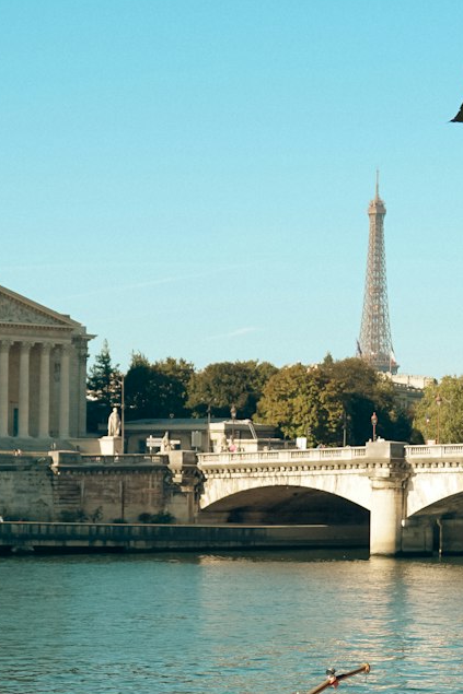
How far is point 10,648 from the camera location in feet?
169

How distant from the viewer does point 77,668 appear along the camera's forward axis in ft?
157

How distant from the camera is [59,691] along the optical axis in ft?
143

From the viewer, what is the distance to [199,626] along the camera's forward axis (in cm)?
5885

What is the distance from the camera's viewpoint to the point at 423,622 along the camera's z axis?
6029 centimetres

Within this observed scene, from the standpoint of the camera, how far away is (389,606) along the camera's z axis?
220 feet

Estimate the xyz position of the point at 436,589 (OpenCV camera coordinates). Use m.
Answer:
(8.55, 10.13, 75.19)

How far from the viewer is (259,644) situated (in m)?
53.6

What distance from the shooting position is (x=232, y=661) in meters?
49.4

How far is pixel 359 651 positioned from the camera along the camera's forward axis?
170 feet

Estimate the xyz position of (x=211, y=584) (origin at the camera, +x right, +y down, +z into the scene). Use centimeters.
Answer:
(-85, 1030, 7816)
